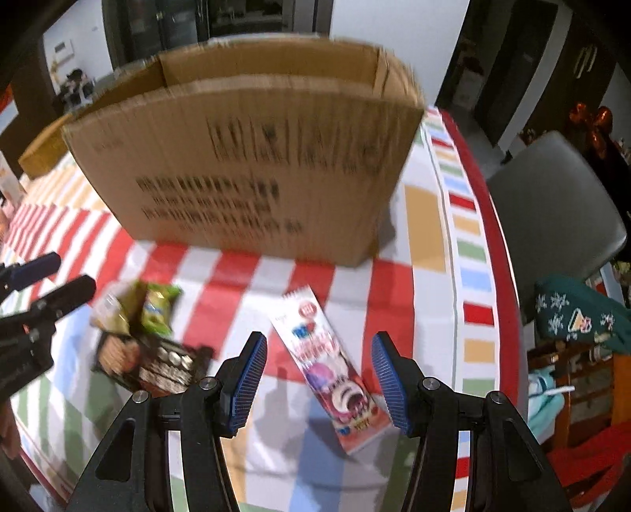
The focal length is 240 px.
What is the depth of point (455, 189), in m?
0.275
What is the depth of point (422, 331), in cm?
18.7
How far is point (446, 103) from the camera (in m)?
2.213
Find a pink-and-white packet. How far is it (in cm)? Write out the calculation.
Pixel: (335, 370)
Edges: (305, 381), (347, 356)
Span in the image = sqrt((347 - 305)**2 + (381 - 356)**2) = 49 px
Physical span ~ 3.4 cm
Depth = focal length * physical span / span in the image = 240 * 3.4 / 49 = 16.7 cm
